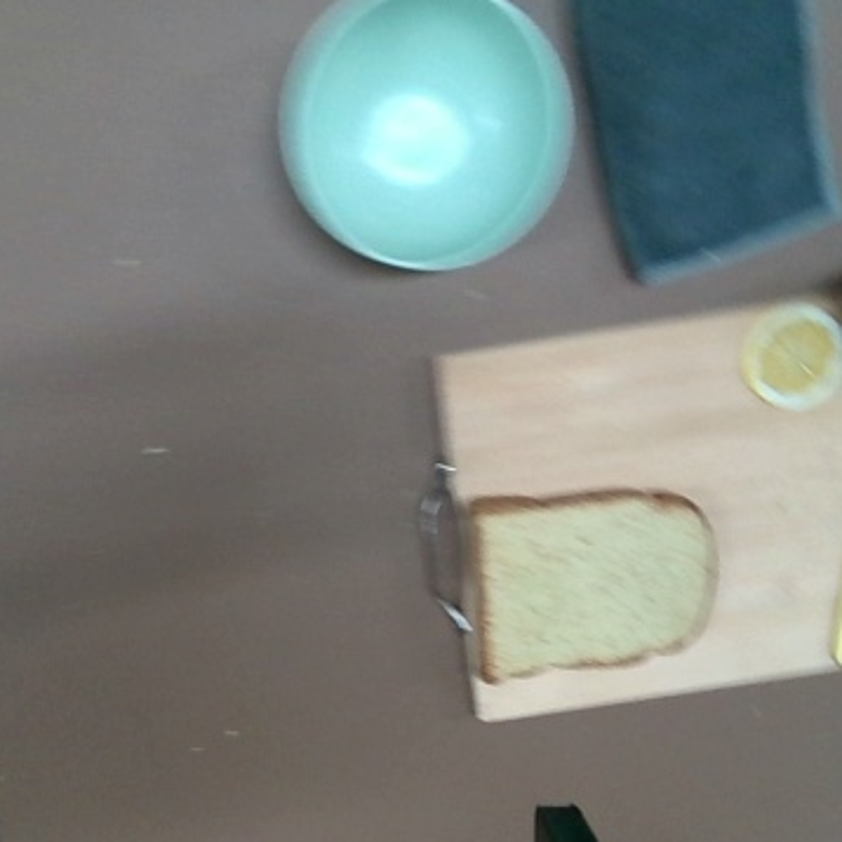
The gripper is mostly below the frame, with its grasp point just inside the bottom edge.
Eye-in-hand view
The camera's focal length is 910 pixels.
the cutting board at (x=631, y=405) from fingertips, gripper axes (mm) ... right: 190 / up: 66 / forward: 374
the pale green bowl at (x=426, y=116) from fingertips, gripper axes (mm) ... right: 65 / up: 218 / forward: 338
